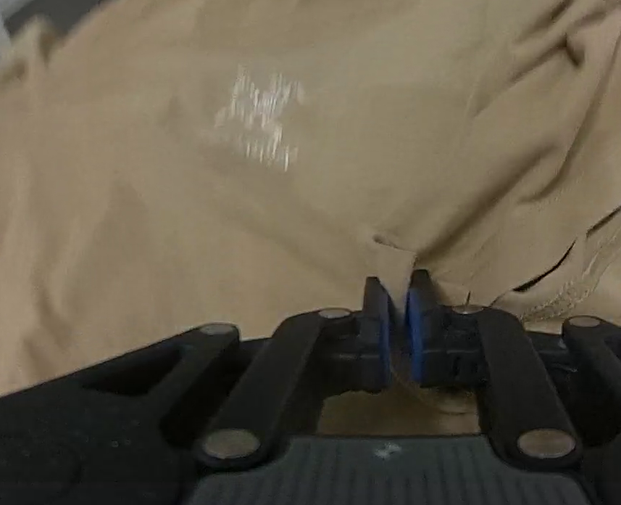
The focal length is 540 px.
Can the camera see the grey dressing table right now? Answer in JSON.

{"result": false}

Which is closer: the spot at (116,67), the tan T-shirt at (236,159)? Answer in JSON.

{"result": "tan T-shirt at (236,159)"}

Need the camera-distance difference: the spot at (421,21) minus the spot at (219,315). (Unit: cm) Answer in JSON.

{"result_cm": 7.3}

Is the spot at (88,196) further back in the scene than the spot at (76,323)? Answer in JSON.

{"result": true}

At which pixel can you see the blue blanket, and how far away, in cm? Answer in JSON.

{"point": null, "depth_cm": null}

